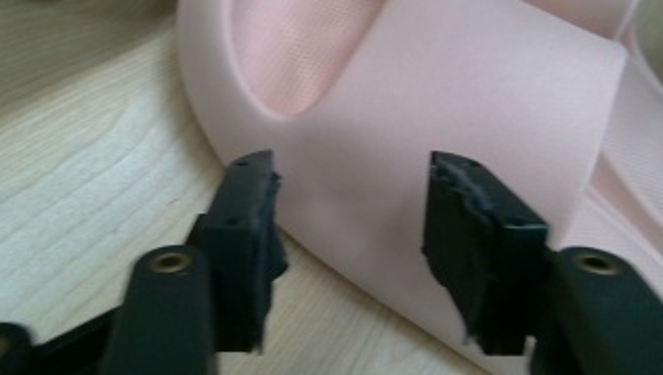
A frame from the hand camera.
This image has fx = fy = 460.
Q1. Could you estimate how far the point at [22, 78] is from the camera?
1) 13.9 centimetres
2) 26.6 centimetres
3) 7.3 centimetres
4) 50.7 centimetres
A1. 1) 13.9 centimetres

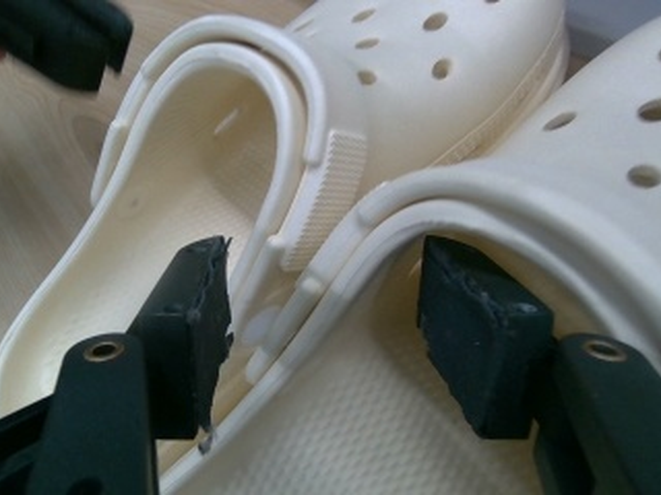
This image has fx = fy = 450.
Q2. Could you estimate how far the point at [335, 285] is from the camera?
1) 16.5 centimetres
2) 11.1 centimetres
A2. 2) 11.1 centimetres

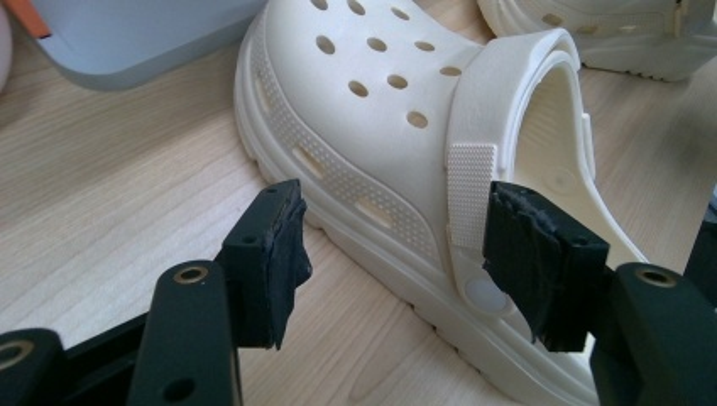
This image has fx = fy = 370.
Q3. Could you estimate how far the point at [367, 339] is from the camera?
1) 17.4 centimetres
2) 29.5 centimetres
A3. 1) 17.4 centimetres

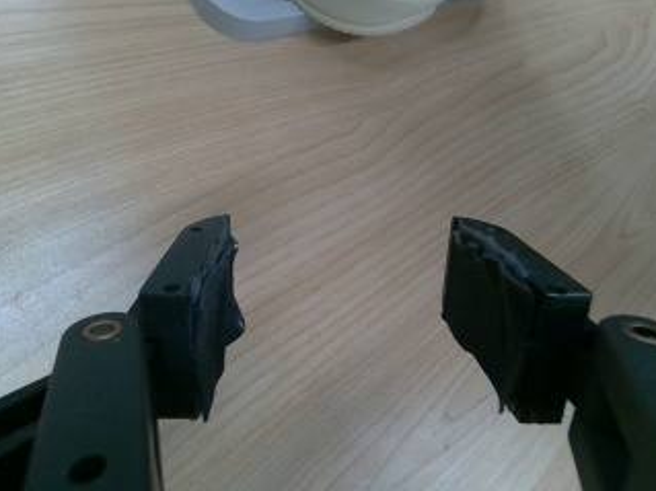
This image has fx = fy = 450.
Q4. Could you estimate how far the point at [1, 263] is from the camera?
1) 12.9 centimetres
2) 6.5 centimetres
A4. 1) 12.9 centimetres

